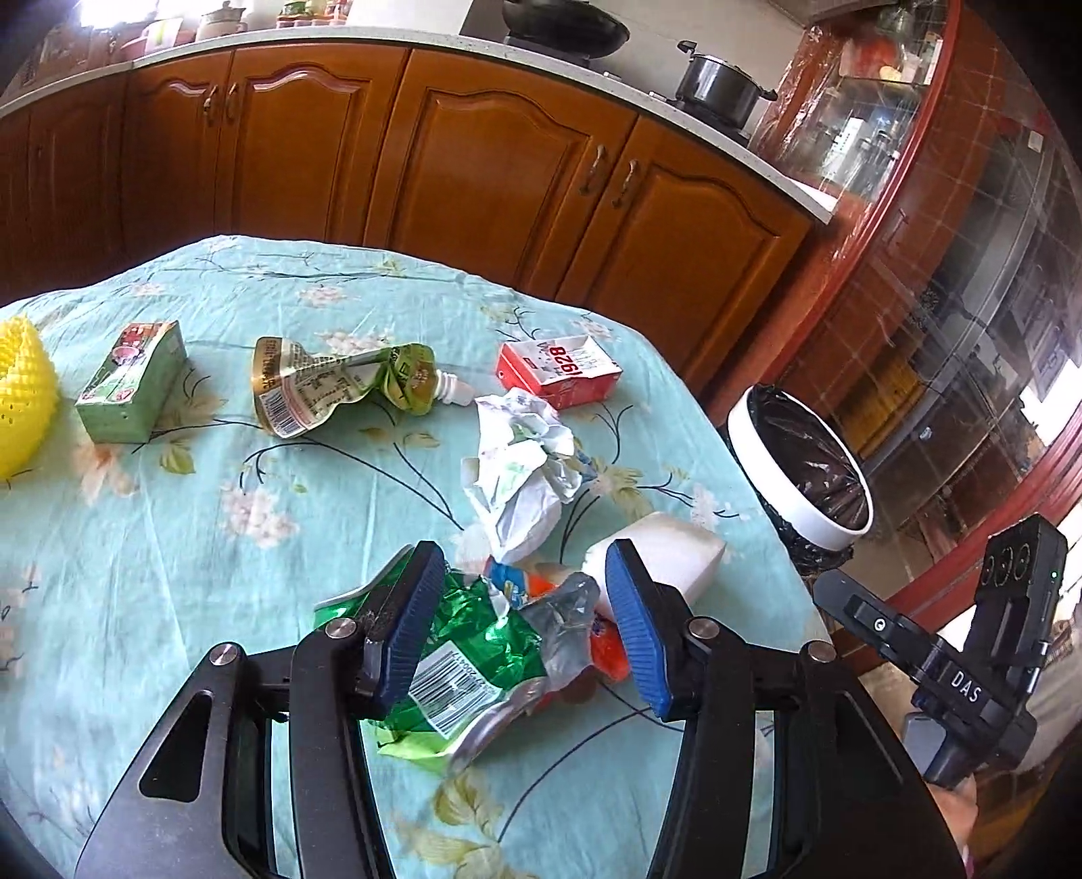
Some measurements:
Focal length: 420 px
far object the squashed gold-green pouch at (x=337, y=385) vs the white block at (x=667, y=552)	squashed gold-green pouch
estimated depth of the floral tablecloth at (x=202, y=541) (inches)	6
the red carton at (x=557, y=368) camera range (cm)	30
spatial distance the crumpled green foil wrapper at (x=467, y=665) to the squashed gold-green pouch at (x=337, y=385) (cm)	16
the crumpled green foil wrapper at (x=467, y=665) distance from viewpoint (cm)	14
